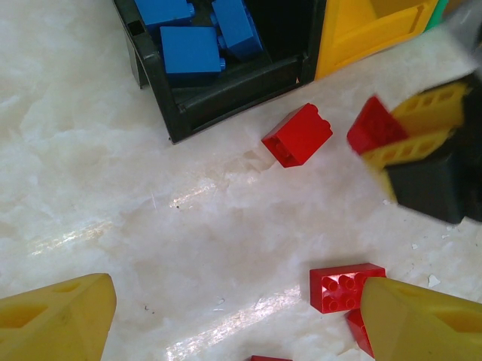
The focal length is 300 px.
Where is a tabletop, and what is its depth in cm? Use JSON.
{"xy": [113, 195], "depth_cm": 21.8}
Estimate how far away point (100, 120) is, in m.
0.22
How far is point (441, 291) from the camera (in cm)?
29.7
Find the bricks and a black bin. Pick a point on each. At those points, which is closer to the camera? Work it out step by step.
Bricks: at (297, 135), depth: about 22.4 cm
Black bin: at (226, 98), depth: about 20.2 cm
Compare the depths: 20.2 < 22.4
Answer: black bin
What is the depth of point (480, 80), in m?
0.17
